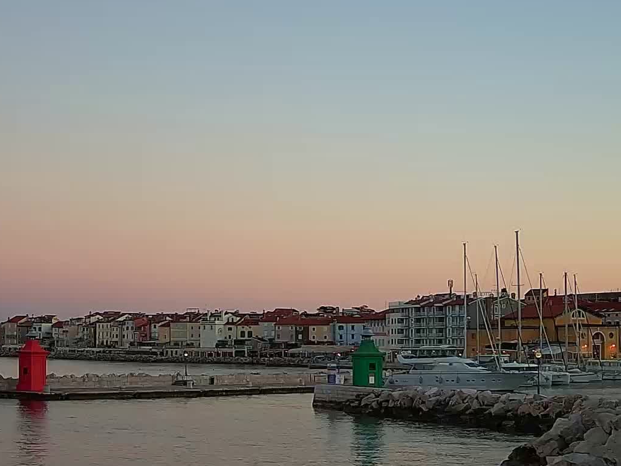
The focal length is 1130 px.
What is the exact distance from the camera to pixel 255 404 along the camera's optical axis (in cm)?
5613

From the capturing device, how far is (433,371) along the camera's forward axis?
221 feet

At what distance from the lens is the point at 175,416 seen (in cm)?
4763

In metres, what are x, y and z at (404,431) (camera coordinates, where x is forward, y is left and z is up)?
(39.29, -3.27, -6.88)

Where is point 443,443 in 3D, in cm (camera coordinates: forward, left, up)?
(3495, -410, -648)

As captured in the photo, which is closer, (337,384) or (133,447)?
(133,447)

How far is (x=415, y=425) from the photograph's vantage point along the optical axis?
42145 millimetres

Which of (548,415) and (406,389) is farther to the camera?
(406,389)

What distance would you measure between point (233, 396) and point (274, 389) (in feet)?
12.4

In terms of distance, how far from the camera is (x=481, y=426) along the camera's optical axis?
41.0m

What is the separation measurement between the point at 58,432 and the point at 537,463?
1938cm

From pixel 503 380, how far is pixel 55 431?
32.2m

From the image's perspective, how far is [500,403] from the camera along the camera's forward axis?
41494mm

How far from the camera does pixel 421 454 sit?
3156 centimetres

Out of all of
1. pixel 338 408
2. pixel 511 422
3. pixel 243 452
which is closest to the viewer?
pixel 243 452

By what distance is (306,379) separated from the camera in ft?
238

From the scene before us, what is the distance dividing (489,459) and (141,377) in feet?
119

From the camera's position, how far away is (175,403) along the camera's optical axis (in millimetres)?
55450

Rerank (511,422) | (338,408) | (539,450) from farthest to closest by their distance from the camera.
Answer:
(338,408) > (511,422) > (539,450)

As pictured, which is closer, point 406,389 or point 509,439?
point 509,439

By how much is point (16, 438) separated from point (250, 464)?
10957 mm

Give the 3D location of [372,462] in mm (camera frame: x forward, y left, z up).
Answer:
(30188, -1658, -6074)

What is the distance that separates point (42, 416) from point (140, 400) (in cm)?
1088
